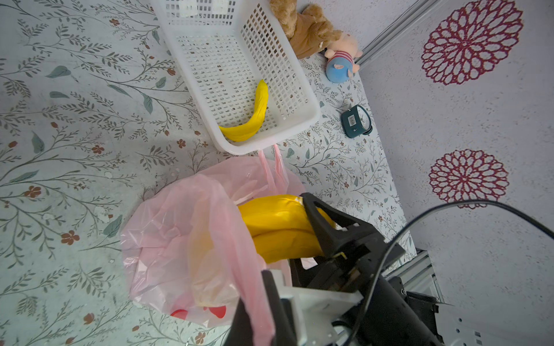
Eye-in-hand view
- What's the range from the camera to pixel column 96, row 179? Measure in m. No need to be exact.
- 0.30 metres
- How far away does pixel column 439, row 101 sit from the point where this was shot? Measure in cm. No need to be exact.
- 63 centimetres
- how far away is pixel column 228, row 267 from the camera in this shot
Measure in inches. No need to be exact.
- 4 inches
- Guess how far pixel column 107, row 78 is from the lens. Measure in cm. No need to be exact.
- 34 centimetres
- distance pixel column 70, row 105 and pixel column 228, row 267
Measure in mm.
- 384 millimetres
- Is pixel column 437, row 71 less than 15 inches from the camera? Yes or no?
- no
